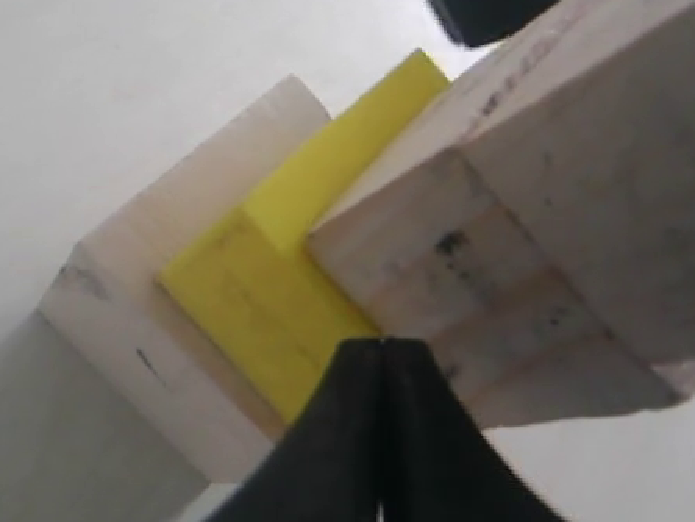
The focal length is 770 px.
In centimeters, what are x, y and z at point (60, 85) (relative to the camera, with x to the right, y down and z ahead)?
(-10.1, -6.2, 27.2)

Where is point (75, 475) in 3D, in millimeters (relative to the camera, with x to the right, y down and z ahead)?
(-82, 64, 246)

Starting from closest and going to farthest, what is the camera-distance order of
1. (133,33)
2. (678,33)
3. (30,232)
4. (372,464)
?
(678,33) < (372,464) < (30,232) < (133,33)

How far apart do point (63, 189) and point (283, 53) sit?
10.7 cm

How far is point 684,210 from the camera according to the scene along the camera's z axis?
0.273 ft

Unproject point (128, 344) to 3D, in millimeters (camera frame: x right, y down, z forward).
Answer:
(-58, 22, 211)

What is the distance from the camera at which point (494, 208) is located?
10.3cm

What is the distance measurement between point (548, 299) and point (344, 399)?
33 millimetres

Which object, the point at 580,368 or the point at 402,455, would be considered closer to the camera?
the point at 402,455

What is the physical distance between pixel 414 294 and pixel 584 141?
5.0cm

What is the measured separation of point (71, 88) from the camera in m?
0.27

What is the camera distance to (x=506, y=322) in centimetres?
11.7

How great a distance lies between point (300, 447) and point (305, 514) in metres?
0.01

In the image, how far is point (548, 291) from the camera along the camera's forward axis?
0.350ft

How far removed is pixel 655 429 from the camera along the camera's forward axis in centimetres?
36.1

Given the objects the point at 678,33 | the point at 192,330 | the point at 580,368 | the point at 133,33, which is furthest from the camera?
the point at 133,33

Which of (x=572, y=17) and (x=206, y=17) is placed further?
(x=206, y=17)

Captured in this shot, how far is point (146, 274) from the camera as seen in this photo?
0.19m

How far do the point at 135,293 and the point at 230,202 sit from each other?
0.03m

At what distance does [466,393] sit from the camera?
13.9 centimetres

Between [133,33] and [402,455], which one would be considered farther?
[133,33]

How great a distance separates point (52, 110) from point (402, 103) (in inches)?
6.25

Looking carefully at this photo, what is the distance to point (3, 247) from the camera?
252mm
